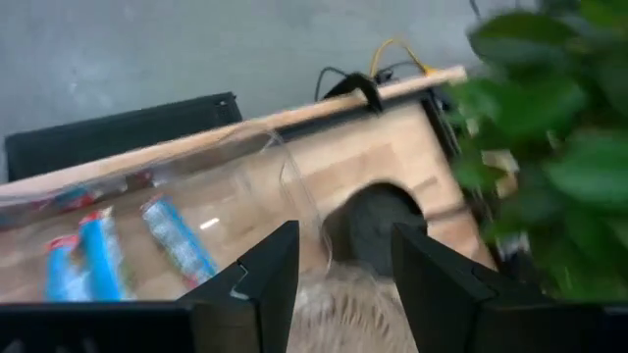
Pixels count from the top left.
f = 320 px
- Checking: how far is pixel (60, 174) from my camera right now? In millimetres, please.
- 325 millimetres.
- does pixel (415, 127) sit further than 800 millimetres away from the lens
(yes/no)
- no
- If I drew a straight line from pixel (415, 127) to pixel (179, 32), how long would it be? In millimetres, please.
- Approximately 1135 millimetres.
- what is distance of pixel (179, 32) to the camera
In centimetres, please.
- 127.9 centimetres or so.
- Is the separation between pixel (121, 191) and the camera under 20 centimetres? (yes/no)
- no
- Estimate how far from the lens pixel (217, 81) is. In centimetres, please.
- Looks like 129.8 centimetres.
